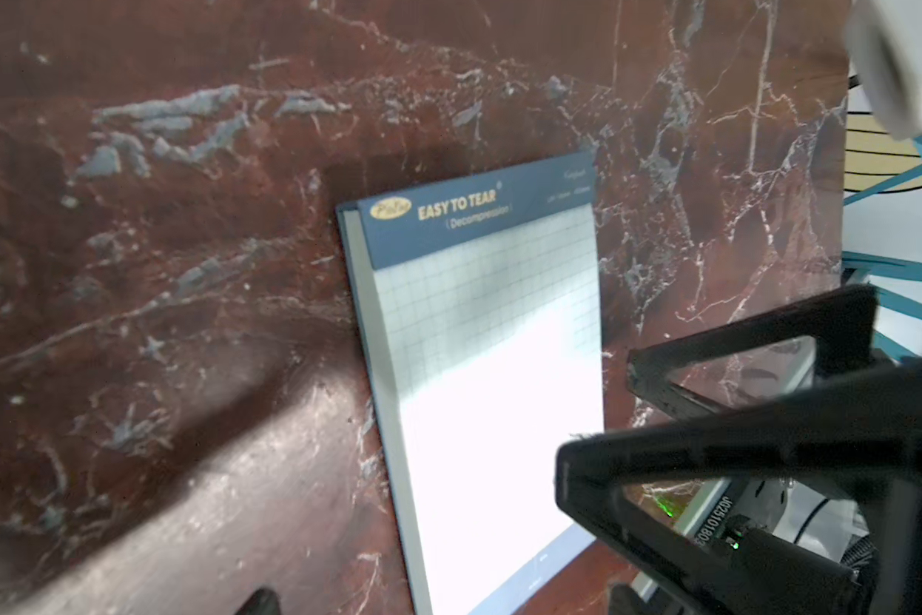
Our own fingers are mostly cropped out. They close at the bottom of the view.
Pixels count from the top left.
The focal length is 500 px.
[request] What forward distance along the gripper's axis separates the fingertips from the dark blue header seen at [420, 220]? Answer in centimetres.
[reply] 6.6 centimetres
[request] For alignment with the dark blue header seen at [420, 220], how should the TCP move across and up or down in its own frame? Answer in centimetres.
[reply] left by 0.5 centimetres, up by 5.2 centimetres
